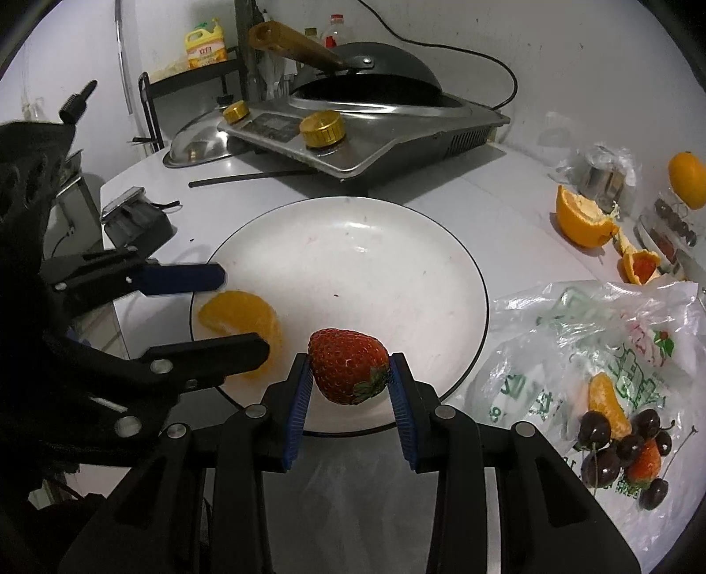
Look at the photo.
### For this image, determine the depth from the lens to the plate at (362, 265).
I'd say 20.4 centimetres.

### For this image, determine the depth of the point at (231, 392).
I'd say 11.6 centimetres.

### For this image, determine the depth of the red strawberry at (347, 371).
I'd say 10.3 centimetres.

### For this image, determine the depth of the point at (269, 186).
I'd say 31.1 centimetres.

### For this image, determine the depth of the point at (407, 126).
I'd say 23.1 centimetres.

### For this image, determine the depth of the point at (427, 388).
I'd say 9.4 centimetres.

